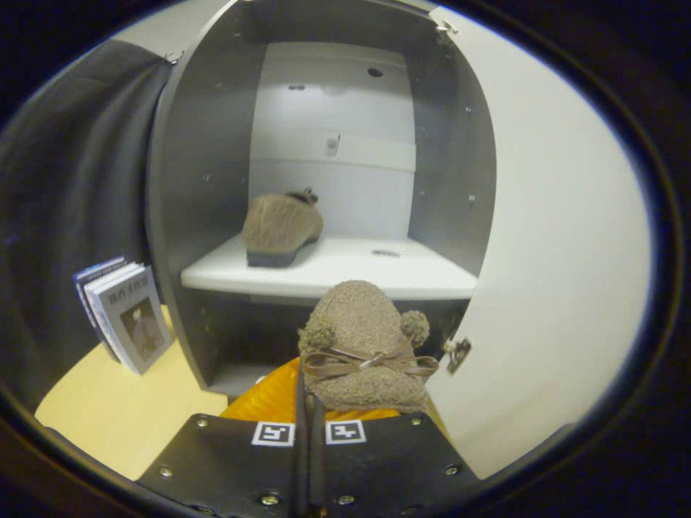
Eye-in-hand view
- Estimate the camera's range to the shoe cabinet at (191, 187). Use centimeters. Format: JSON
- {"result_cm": 20.6}
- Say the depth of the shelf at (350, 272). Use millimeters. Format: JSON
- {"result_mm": 262}
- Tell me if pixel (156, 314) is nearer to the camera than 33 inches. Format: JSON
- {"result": true}
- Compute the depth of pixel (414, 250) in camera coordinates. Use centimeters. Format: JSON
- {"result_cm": 40.3}
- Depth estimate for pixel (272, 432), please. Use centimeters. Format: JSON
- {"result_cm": 5.7}
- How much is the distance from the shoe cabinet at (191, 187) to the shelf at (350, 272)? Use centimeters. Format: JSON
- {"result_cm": 20.9}
